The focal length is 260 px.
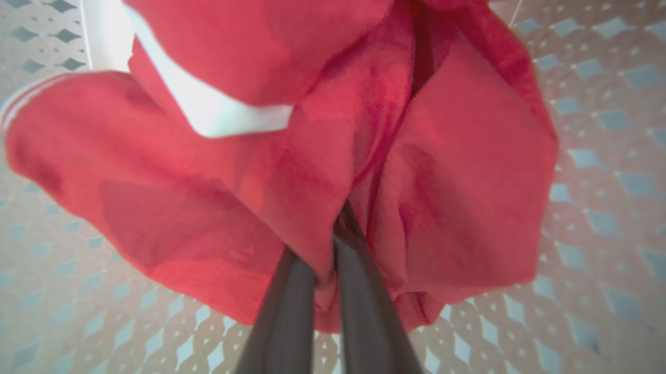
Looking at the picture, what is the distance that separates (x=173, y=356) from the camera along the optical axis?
3.70 inches

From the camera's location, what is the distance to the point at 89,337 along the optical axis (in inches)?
3.53

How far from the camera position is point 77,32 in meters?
0.118

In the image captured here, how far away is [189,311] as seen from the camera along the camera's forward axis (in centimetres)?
10.9

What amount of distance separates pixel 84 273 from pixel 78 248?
0.044 ft

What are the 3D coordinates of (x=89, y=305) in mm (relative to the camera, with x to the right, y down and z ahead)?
(-100, 52, 97)

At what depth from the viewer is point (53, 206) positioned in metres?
0.111

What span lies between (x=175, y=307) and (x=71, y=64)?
0.438 ft

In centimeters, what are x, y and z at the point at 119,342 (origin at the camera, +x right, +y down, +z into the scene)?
(-8.2, 6.3, 9.2)

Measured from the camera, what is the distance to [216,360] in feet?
0.317

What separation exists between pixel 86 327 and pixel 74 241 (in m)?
0.042

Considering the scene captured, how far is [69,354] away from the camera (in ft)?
0.273

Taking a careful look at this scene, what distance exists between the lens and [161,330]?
10.0 centimetres

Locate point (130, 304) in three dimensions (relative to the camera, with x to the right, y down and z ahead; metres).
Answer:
(-0.087, 0.054, 0.103)

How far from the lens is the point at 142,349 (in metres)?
0.093

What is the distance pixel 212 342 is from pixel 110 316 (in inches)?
1.68
